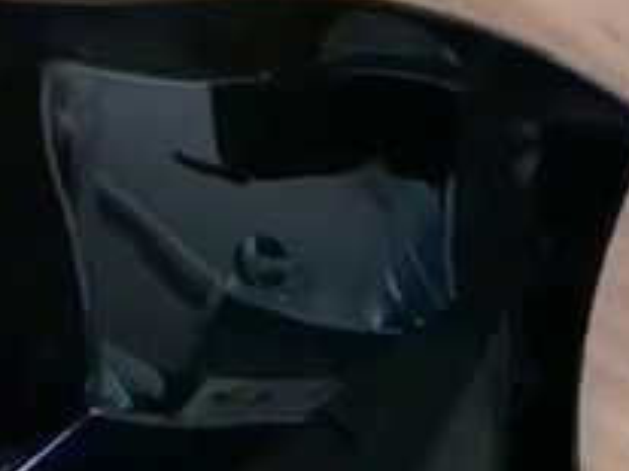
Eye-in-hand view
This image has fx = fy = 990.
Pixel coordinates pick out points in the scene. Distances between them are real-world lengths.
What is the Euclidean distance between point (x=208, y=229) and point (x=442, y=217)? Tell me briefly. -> Roughly 3.0 centimetres.
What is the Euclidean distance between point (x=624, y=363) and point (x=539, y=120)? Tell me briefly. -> Roughly 3.7 centimetres.
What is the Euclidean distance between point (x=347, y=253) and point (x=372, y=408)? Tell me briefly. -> Roughly 5.4 centimetres.
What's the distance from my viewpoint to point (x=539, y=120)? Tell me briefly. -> Looks like 11.9 centimetres.
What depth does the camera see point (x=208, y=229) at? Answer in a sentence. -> It's 13.2 centimetres away.
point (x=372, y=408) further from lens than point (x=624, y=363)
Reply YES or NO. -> NO
